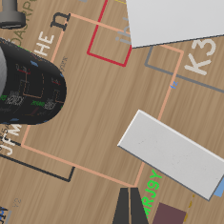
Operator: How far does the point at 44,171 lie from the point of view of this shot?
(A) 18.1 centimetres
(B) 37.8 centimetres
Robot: (B) 37.8 centimetres
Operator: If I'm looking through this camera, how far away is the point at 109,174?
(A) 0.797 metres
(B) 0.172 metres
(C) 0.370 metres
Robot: (C) 0.370 metres
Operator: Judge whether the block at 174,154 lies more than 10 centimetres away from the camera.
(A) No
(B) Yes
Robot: (B) Yes
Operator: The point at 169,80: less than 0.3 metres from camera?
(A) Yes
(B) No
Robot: (B) No
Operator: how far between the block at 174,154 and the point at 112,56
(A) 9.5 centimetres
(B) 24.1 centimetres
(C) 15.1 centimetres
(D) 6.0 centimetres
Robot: (A) 9.5 centimetres
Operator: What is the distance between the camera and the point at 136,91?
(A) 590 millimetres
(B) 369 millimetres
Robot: (B) 369 millimetres
